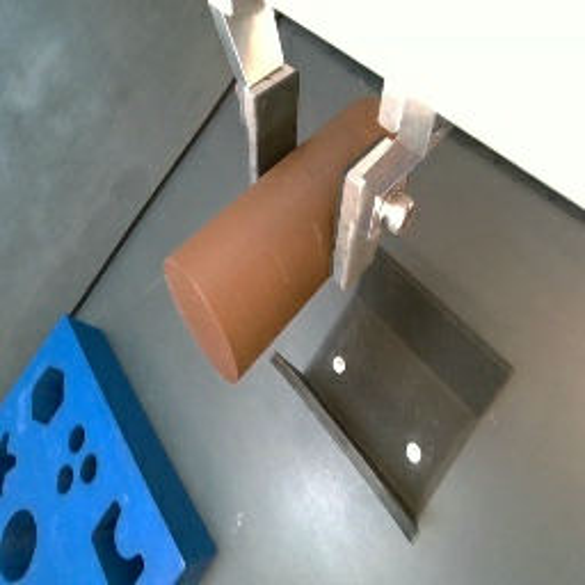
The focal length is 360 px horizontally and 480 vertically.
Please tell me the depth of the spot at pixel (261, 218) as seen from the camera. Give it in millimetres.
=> 128 mm
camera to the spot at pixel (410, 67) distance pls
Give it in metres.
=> 0.075 m
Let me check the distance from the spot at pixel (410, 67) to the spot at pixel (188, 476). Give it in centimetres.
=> 32.5 cm
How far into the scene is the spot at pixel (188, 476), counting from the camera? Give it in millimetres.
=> 331 mm
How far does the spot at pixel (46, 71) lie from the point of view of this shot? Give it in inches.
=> 14.6 in
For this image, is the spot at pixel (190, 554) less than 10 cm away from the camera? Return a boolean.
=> false
